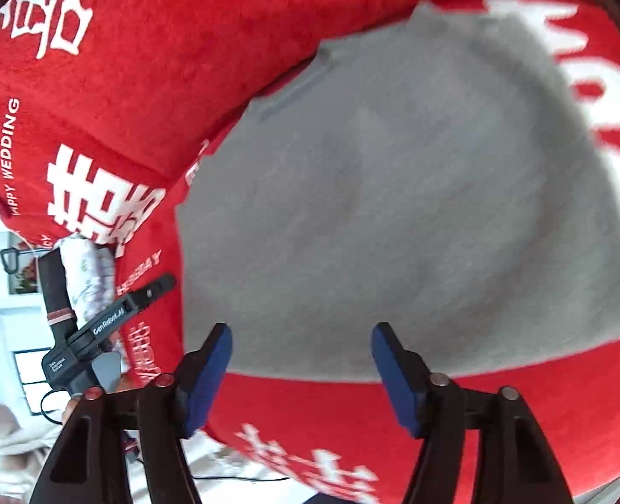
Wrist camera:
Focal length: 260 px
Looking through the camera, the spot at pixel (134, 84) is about 199 millimeters away.
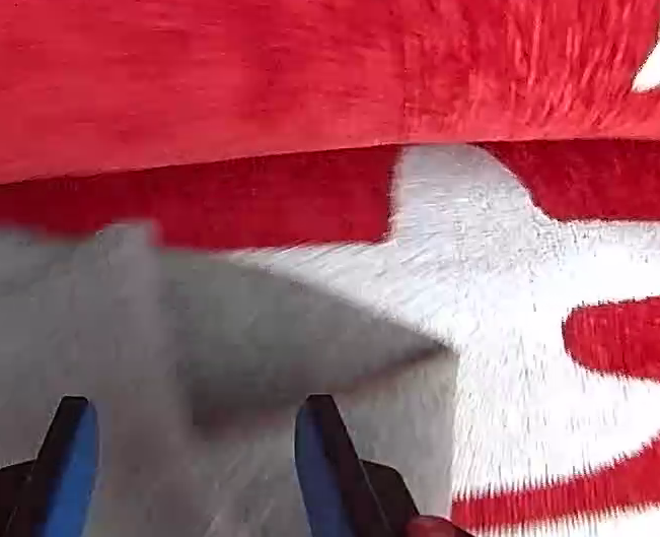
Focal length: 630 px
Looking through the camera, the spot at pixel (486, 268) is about 167 millimeters away.
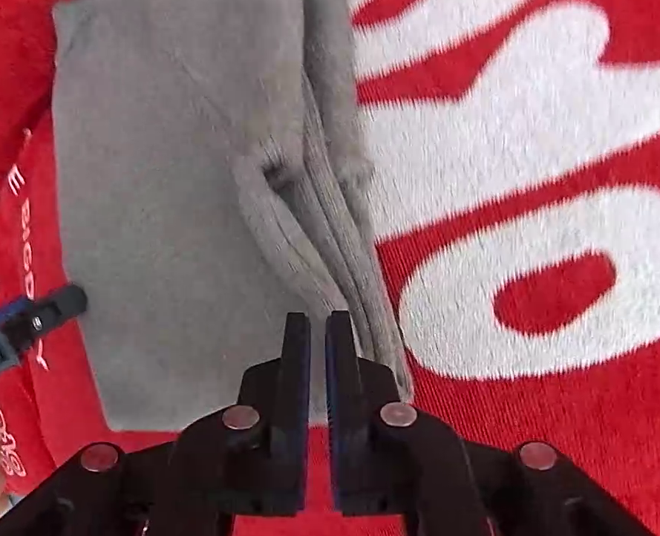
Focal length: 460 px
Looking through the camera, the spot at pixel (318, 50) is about 161 millimeters away.
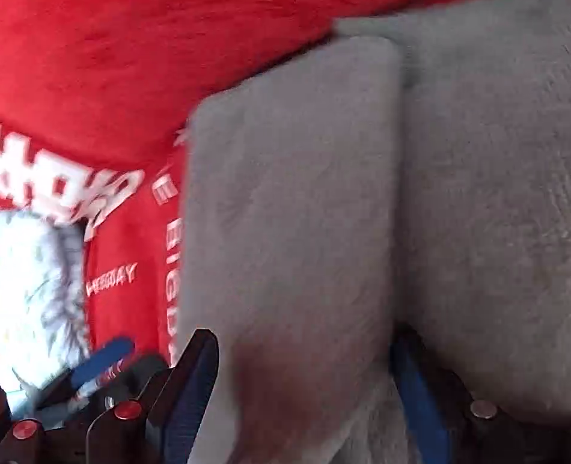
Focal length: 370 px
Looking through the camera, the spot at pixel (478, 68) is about 102 millimeters away.
